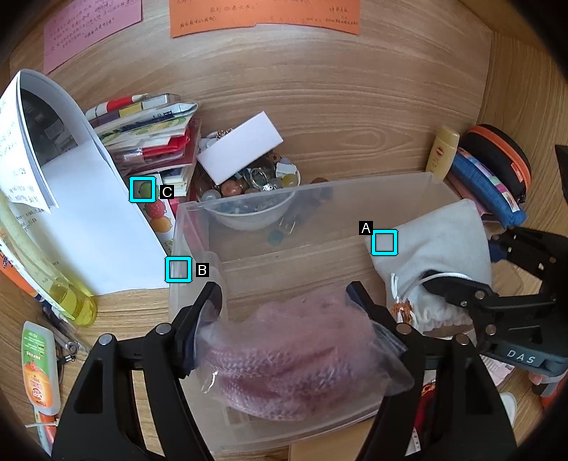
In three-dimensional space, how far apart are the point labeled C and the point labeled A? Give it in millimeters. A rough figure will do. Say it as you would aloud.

two hundred four millimetres

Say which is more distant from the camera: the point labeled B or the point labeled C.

the point labeled C

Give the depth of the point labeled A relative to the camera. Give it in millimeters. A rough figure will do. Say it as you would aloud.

one hundred seventy-nine millimetres

